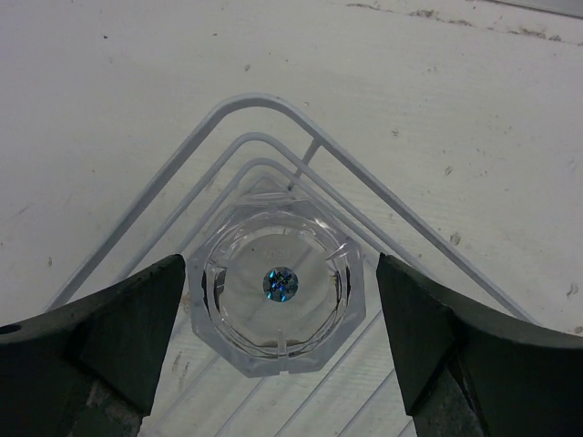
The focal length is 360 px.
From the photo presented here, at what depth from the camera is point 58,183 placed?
0.752ft

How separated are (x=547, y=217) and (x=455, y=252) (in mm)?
68

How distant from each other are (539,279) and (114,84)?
0.312 meters

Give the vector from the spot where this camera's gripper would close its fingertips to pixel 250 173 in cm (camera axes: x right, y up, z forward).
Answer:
(-2.3, 5.6, 8.4)

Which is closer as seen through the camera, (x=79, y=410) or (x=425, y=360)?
(x=79, y=410)

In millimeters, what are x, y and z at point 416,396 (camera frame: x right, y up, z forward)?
(35, -52, 104)

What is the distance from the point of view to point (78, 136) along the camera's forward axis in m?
0.228

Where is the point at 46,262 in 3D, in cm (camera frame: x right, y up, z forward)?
(-16.5, -2.7, 23.1)

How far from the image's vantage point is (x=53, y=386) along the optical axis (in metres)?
0.068

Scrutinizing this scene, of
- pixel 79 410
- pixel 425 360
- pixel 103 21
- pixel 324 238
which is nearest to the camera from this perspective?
pixel 79 410

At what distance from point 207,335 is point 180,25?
0.658 ft

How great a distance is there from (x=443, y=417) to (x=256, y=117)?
0.643ft

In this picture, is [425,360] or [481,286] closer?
[425,360]

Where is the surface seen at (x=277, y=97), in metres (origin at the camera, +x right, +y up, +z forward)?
(-0.013, 0.081, 0.231)

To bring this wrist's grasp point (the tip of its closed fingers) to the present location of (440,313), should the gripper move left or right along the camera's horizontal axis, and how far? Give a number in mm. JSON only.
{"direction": "right", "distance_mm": 44}

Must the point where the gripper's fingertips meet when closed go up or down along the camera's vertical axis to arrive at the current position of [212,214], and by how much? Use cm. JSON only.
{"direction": "up", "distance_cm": 2.9}

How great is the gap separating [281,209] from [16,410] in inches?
3.43

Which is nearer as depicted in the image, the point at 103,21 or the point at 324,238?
the point at 324,238

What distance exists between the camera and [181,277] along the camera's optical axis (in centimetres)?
14.4

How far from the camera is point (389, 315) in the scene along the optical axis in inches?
5.23

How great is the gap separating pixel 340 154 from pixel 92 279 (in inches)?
7.19

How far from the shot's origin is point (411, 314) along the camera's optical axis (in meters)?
0.108

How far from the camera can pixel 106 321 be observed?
0.284ft

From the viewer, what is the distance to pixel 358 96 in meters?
0.233

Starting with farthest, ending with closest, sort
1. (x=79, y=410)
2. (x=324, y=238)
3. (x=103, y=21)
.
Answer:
(x=103, y=21) > (x=324, y=238) > (x=79, y=410)

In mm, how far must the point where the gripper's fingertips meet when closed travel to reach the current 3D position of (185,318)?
117

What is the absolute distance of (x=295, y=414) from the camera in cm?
23.7
